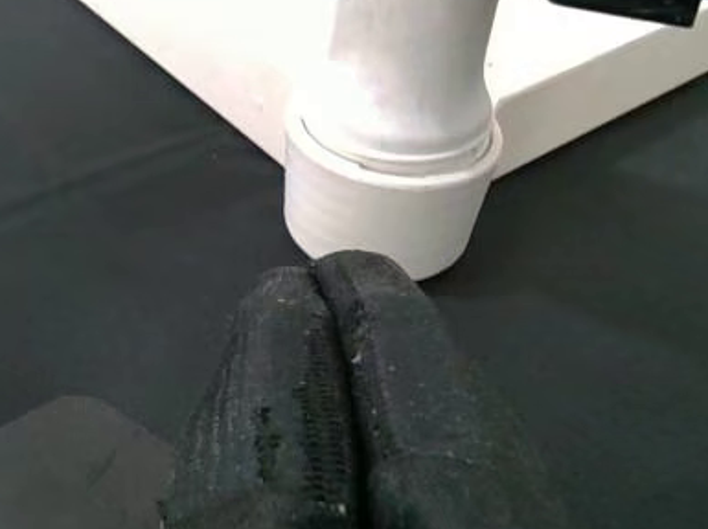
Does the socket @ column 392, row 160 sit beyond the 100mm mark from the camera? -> Yes.
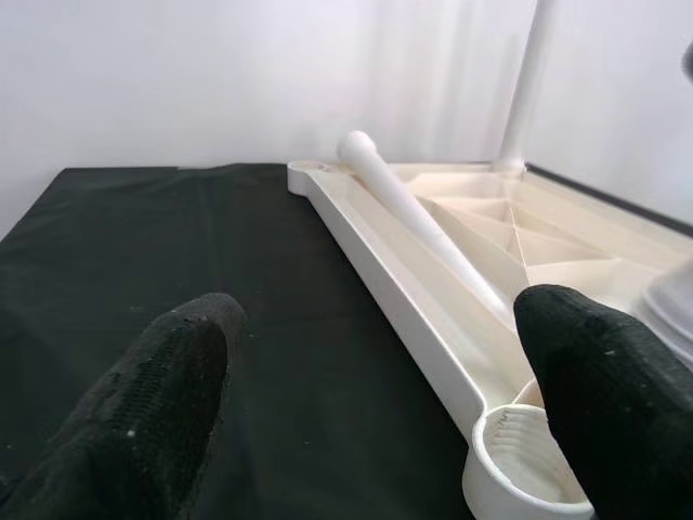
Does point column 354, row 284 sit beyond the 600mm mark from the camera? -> No.
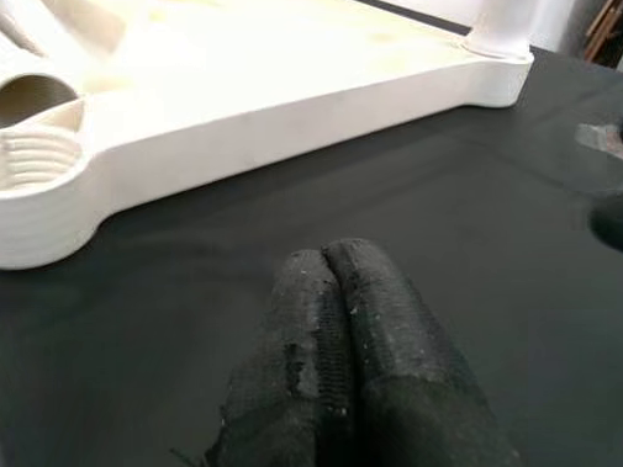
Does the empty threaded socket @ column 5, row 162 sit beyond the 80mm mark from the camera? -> Yes.
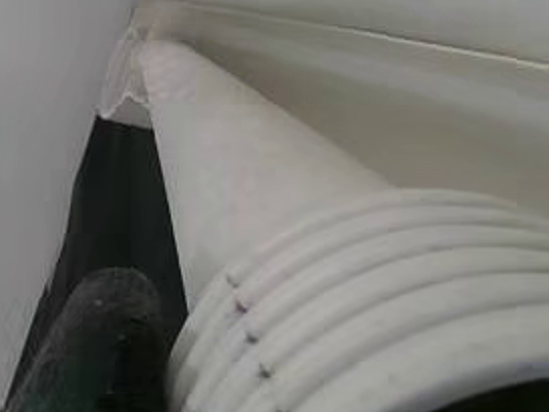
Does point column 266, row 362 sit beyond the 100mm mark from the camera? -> No.
